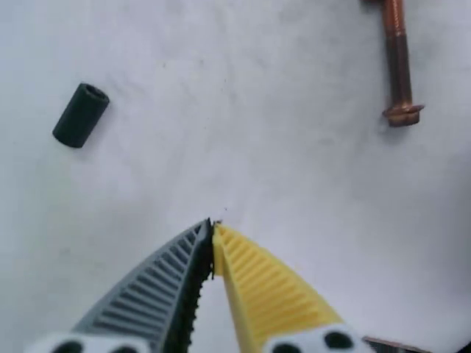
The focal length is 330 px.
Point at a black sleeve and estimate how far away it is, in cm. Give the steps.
Pixel: (79, 115)
Edges: (64, 144), (97, 88)
Apparent size = sqrt((97 - 64)**2 + (144 - 88)**2) = 65 px
Physical size ~ 4.2 cm
Distance from the camera = focal length * physical size / apparent size = 330 * 4.2 / 65 = 21.3 cm
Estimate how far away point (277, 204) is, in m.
0.216
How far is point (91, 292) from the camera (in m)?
0.250
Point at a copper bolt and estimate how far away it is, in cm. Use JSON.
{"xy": [397, 62], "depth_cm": 18.2}
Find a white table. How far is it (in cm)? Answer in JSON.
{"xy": [243, 146], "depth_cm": 21.3}
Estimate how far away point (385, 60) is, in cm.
19.1
